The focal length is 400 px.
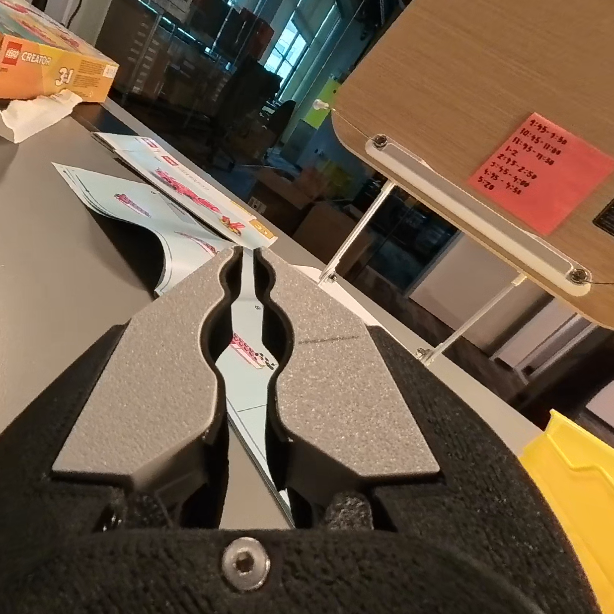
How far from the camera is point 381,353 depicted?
9.2 cm

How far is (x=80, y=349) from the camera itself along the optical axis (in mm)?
187

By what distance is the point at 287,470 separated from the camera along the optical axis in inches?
2.97

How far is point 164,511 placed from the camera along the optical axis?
2.28 inches

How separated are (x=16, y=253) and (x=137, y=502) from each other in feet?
0.71

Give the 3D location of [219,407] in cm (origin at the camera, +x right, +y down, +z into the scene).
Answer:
(-1.7, 1.9, 7.5)

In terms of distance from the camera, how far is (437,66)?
1.249 feet

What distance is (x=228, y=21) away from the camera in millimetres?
3922

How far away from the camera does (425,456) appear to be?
7.2cm

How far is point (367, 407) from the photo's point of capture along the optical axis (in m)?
0.08

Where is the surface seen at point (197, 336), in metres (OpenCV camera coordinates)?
(-0.026, 0.007, 0.091)

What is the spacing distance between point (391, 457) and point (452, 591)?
0.02 m

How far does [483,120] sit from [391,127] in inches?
3.01

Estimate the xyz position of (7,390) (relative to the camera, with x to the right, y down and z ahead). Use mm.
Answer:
(-122, 34, 148)

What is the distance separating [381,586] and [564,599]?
0.02 metres

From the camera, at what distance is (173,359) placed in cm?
8.4
